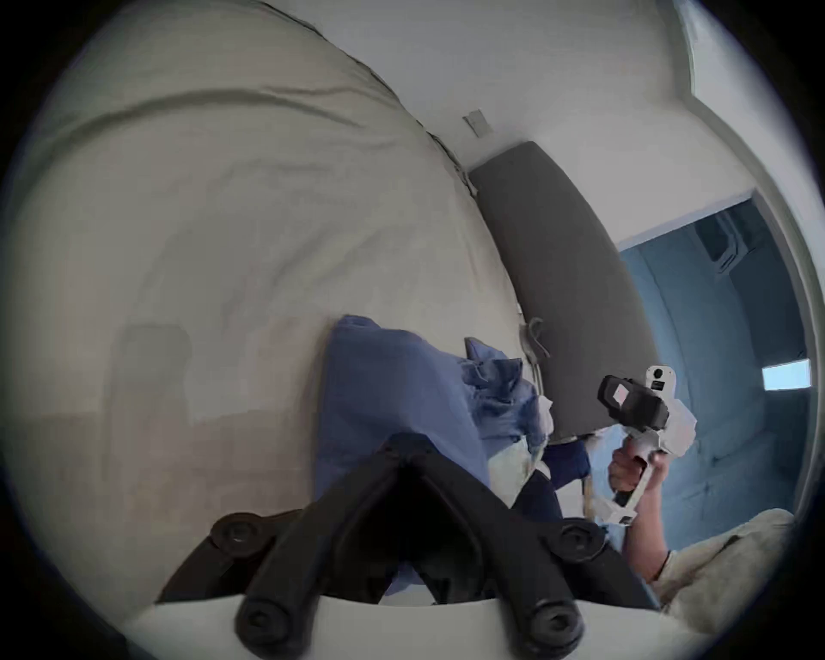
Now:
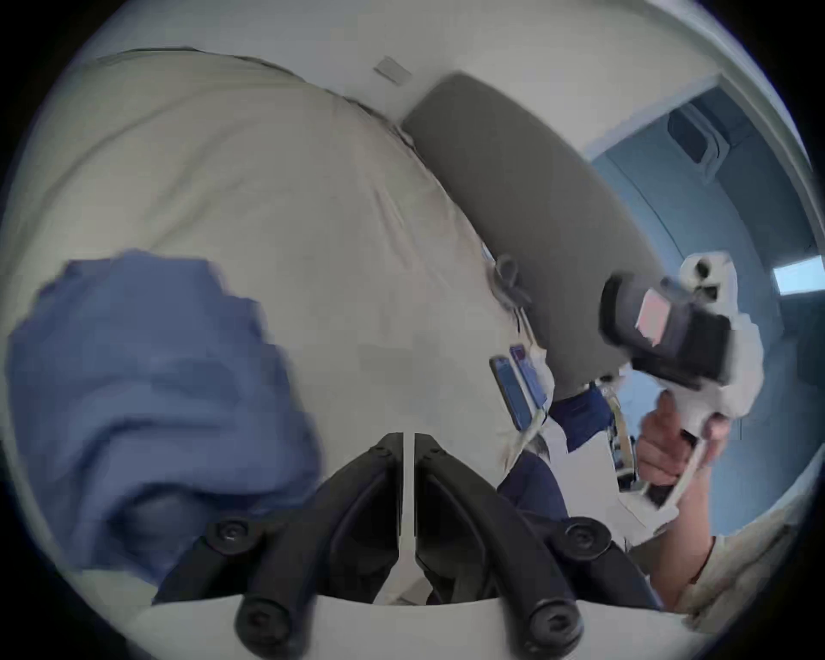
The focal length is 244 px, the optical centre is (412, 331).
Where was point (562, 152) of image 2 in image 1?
[601, 242]
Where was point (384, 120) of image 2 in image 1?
[457, 166]
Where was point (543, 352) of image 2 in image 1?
[549, 403]
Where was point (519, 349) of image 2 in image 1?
[533, 396]
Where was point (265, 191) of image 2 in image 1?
[416, 223]
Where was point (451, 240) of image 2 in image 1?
[501, 295]
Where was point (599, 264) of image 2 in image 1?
[608, 342]
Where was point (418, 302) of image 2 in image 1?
[490, 343]
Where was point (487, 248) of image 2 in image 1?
[520, 308]
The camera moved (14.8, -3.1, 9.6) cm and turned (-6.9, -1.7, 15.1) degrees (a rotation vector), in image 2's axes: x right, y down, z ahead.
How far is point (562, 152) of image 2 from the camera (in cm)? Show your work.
In image 1: (601, 242)
Lens distortion: too large to triangulate
Depth ≈ 57.7 cm
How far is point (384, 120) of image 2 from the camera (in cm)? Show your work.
In image 1: (457, 166)
Lens distortion: too large to triangulate
Depth ≈ 96.1 cm
